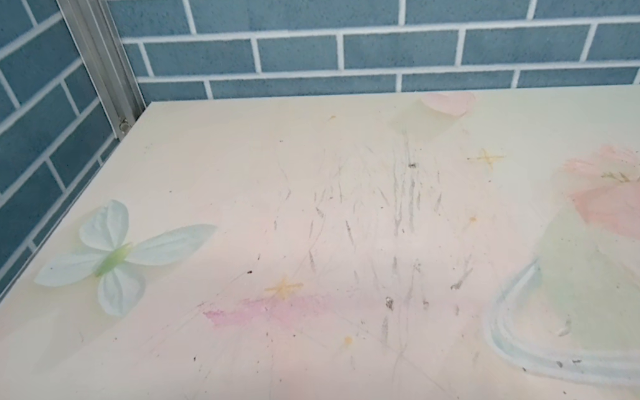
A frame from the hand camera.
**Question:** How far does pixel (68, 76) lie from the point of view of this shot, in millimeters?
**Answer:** Approximately 426 mm.

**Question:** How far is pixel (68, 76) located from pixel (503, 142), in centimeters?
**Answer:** Around 41.5 cm, point to point.

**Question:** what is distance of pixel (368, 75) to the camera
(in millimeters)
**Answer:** 459 mm from the camera.

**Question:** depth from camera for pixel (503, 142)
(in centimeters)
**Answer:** Approximately 35.8 cm.

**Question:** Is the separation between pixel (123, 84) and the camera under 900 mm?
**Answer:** Yes.

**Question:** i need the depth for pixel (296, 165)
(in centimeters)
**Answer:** Approximately 35.7 cm.

